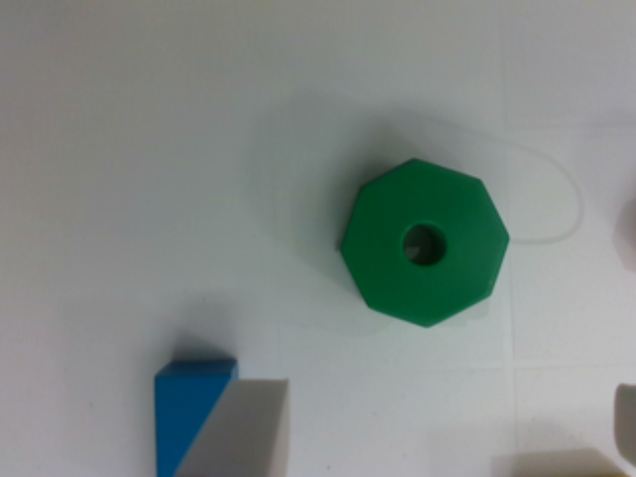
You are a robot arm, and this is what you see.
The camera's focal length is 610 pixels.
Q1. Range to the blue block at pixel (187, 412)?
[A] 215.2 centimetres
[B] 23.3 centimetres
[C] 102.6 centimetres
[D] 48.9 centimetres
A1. B

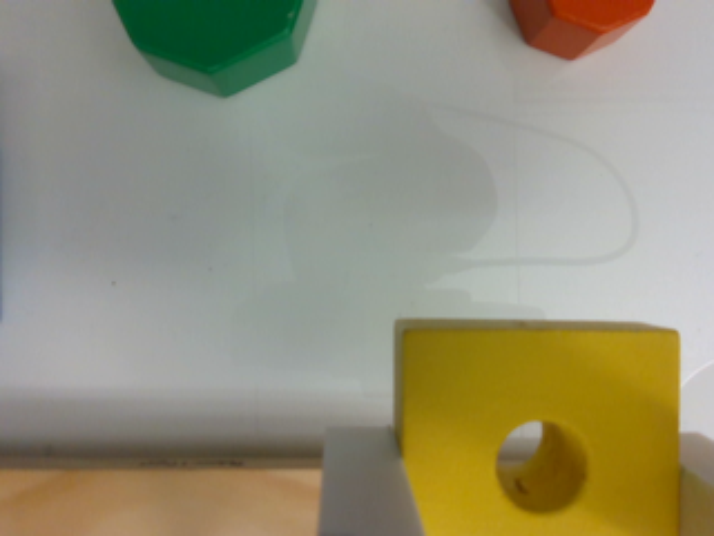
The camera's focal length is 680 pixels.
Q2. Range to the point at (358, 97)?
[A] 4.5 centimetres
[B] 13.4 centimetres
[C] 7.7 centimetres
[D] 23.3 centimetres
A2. D

